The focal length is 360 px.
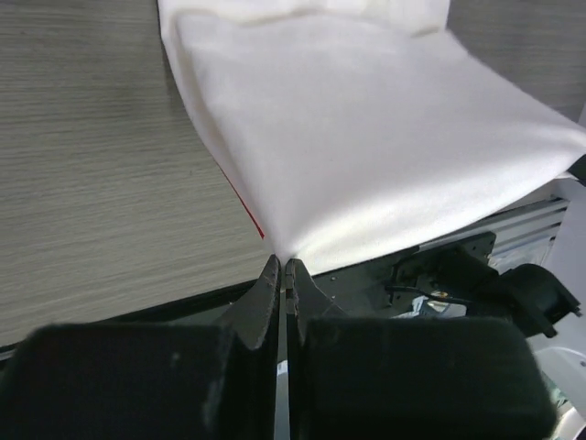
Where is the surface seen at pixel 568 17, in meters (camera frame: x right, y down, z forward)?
(0.333, -0.247, 0.433)

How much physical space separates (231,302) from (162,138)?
0.171 meters

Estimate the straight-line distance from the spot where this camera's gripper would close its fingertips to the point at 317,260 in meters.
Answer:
0.014

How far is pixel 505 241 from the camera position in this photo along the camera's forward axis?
22.56 inches

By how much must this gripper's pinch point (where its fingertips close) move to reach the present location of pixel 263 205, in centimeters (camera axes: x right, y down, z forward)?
(-1.0, -2.6, 1.3)

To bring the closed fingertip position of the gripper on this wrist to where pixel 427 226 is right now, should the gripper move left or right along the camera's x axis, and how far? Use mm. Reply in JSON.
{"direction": "right", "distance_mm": 69}

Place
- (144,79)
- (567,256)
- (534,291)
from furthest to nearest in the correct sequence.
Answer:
(567,256) → (534,291) → (144,79)

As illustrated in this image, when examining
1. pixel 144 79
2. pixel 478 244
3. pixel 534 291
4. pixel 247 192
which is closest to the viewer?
pixel 247 192

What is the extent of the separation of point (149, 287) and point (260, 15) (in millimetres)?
234

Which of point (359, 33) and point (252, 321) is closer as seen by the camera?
point (252, 321)

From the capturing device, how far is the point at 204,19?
241 mm

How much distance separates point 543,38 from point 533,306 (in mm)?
316

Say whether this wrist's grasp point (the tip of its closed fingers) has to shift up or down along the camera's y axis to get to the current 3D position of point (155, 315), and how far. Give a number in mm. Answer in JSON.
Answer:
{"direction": "down", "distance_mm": 66}

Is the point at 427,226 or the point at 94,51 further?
the point at 94,51

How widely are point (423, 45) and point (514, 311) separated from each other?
11.60 inches

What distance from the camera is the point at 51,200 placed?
246 mm

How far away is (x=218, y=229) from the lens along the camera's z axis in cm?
31.8

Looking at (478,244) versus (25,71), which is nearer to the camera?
(25,71)

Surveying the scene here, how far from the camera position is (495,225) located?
0.538m

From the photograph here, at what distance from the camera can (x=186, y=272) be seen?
31.9 centimetres

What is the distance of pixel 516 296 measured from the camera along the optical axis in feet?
1.280

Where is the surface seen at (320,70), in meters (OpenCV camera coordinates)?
(0.019, -0.109, 0.257)

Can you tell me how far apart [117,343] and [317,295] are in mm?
74

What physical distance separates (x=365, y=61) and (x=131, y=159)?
0.191m

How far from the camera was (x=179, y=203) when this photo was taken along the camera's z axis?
29.1cm

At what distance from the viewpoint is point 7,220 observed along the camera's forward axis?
0.781ft

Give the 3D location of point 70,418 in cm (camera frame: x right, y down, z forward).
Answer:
(-1.8, 1.6, 2.9)
